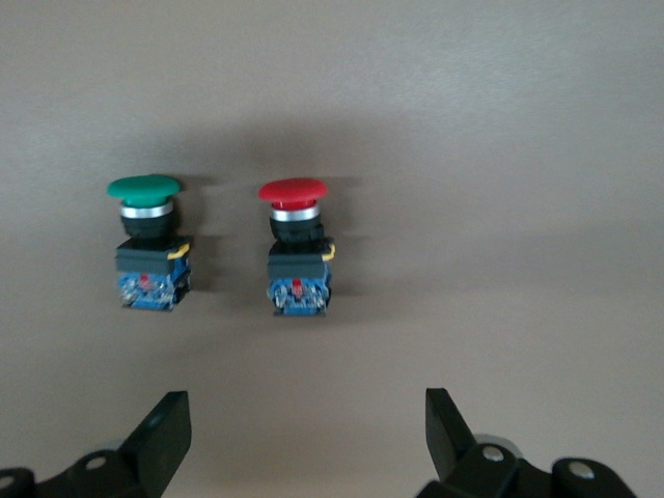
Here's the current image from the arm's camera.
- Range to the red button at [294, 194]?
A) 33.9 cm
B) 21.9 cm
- B
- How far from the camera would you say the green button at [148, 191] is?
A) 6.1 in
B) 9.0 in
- B
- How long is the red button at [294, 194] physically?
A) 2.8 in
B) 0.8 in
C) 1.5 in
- C
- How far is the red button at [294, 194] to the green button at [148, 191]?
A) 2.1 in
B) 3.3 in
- B
